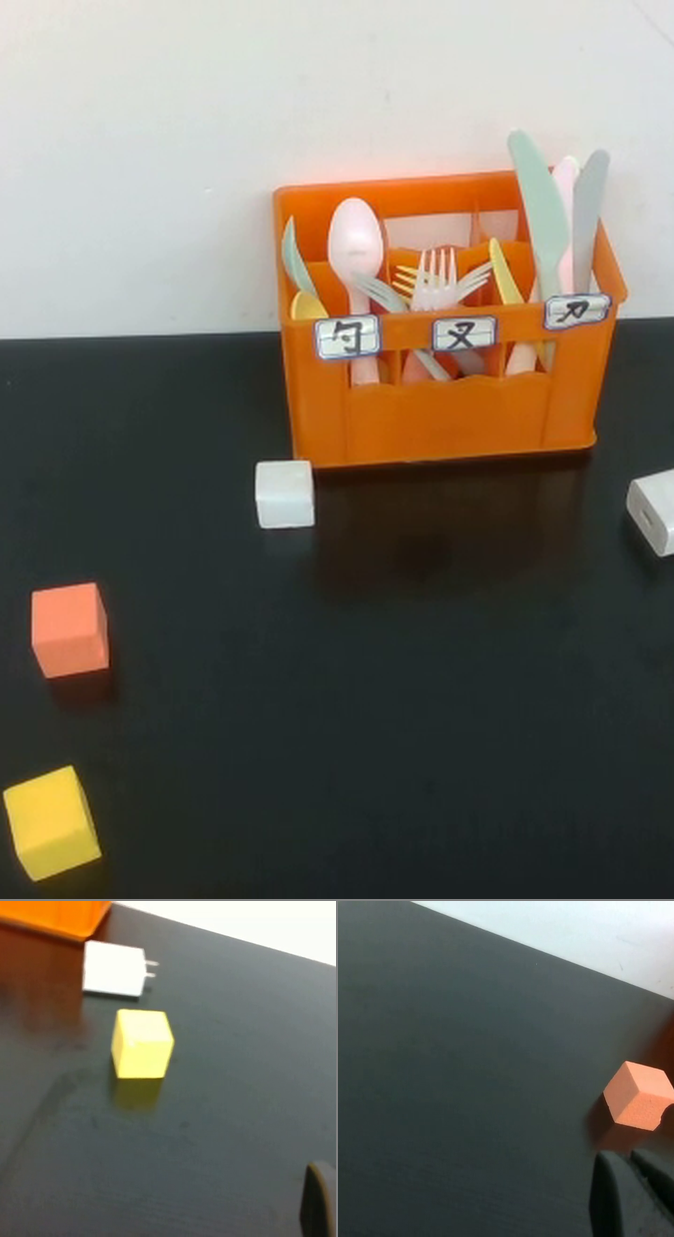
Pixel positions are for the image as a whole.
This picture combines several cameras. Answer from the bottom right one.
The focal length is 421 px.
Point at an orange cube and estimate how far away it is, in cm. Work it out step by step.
Location: (639, 1096)
Opposite edges: (615, 1123), (661, 1070)
Size in pixels = √((661 − 615)² + (1123 − 1070)²) = 70 px
Real size ≈ 5.8 cm
Distance from the camera = focal length × real size ÷ size in pixels = 421 × 5.8 ÷ 70 = 34.9 cm
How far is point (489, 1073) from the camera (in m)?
0.336
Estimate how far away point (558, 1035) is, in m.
0.416
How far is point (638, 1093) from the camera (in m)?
0.320
